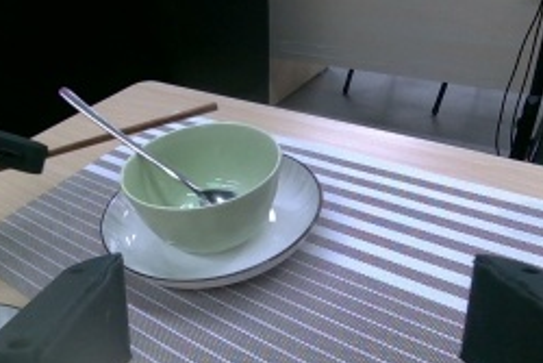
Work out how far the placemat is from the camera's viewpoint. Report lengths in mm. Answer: 302 millimetres or so.
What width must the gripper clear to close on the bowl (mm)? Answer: That'd be about 116 millimetres.
